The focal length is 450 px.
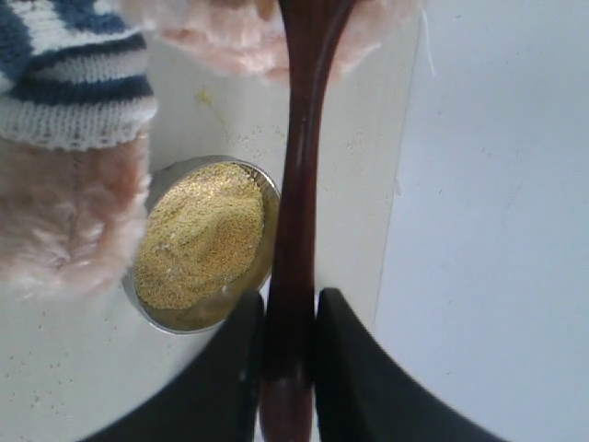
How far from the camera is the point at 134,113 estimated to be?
0.144m

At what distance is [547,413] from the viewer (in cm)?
53.1

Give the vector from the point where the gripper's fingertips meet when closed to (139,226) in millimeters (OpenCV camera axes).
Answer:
(-50, -24, 29)

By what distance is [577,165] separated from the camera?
0.471 meters

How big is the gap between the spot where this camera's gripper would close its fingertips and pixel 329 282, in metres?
0.472

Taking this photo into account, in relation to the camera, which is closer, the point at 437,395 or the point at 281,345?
the point at 281,345

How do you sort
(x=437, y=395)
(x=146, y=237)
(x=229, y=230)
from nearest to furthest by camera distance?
(x=146, y=237)
(x=229, y=230)
(x=437, y=395)

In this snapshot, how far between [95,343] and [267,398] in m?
0.312

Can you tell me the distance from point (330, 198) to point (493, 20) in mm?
266

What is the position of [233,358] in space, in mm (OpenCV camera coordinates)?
(-11, 28, 83)

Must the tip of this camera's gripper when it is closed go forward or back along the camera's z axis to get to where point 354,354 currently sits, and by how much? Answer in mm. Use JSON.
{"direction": "back", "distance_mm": 35}

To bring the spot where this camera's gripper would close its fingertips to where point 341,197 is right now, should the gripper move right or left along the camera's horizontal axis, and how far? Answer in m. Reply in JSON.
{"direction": "right", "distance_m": 0.061}

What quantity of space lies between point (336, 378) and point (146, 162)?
98 millimetres

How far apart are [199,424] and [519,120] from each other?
0.527 m

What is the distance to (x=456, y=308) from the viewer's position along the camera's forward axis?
59.5cm

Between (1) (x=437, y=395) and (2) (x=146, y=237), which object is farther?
(1) (x=437, y=395)

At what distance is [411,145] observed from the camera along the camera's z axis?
1.985 ft

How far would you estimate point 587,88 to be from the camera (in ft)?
1.488

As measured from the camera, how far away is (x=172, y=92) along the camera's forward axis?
350 mm

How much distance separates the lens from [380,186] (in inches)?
24.05

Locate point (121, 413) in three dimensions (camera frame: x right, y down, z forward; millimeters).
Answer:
(-150, 186, 401)

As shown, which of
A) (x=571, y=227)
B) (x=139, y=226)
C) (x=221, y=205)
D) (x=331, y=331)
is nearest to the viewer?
(x=331, y=331)

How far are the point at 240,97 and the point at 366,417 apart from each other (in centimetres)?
35.8

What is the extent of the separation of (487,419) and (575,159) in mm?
346

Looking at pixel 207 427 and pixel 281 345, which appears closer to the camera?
pixel 207 427

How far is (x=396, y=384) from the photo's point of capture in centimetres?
7.6

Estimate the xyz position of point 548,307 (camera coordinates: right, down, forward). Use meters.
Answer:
(0.286, 0.118, 0.512)
